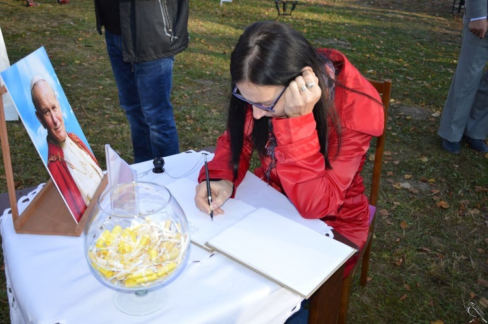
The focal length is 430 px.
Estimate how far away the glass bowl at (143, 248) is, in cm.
101.0
